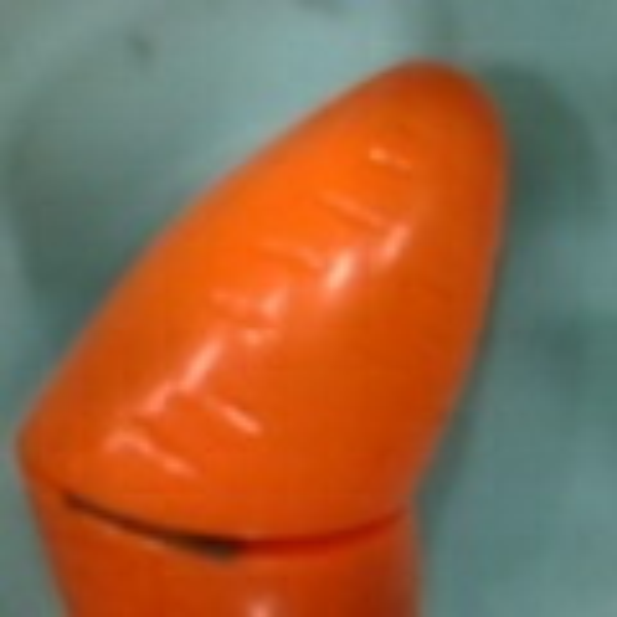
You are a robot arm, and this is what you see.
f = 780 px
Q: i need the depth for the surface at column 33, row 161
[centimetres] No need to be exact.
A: Close to 8 centimeters.
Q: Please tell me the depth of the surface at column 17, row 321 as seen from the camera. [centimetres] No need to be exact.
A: 9 centimeters, roughly.
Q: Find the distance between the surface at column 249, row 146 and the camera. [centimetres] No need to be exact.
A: 9 centimeters from the camera.
